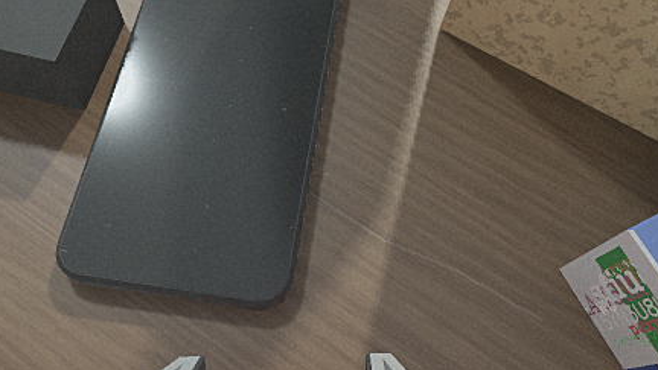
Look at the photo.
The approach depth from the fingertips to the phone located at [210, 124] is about 3.4 in.
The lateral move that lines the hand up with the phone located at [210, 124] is 1.3 in to the left.
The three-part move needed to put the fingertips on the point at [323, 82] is 0.1 in to the right, 2.1 in up and 3.9 in forward.
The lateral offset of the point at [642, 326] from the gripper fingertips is 3.7 in to the right.
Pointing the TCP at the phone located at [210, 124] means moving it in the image up.
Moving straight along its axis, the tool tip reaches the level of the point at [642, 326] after 1.9 in.
